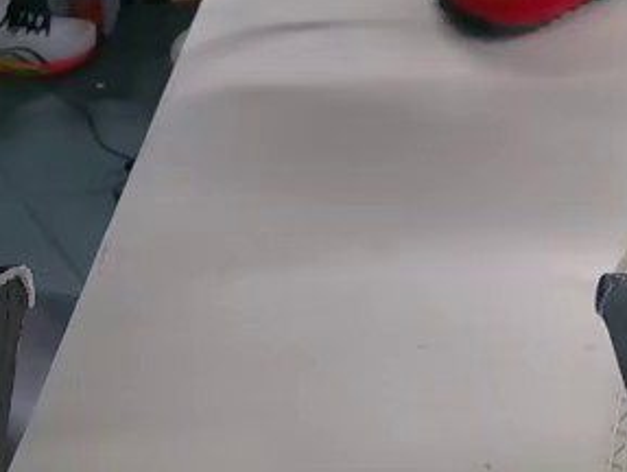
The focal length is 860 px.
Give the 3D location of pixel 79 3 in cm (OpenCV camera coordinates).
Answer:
(-34.8, -34.5, 126.3)

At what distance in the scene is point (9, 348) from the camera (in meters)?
0.09

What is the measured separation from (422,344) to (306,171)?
98 mm

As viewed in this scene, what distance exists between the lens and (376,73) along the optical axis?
0.41 meters

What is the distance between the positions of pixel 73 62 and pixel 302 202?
3.190ft

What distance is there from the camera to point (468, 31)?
43.3cm

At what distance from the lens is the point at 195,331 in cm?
31.3

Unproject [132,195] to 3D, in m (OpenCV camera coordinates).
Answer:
(-0.077, -0.017, 0.357)

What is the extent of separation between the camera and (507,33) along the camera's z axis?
1.417 ft

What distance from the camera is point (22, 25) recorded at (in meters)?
1.22

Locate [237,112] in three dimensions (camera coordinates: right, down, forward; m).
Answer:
(-0.036, -0.056, 0.394)

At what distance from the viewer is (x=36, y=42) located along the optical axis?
1.21 m

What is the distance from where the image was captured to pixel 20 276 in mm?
98

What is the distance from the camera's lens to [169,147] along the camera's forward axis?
0.38 m
